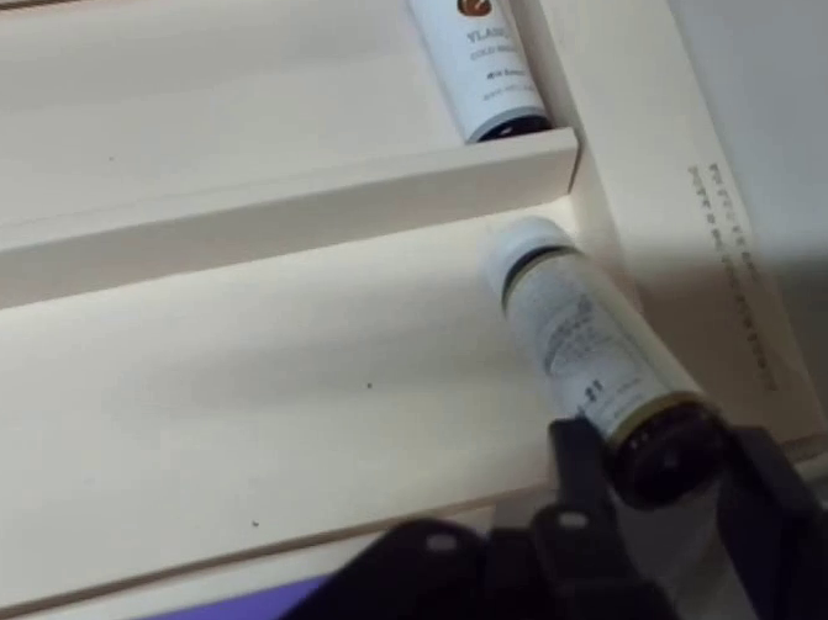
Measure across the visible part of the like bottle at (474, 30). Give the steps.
Actual size ≈ 2.5 cm
Edges: (424, 51), (509, 17)
Apparent size = √((509 - 424)² + (51 - 17)²) = 92 px
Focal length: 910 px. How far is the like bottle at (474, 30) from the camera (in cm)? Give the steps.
Depth = focal length · actual size / apparent size = 910 · 2.5 / 92 = 24.7 cm
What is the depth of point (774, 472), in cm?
14.8
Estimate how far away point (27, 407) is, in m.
0.22
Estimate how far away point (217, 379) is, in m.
0.23
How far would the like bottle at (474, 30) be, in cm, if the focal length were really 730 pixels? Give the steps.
Depth = focal length · actual size / apparent size = 730 · 2.5 / 92 = 19.8 cm
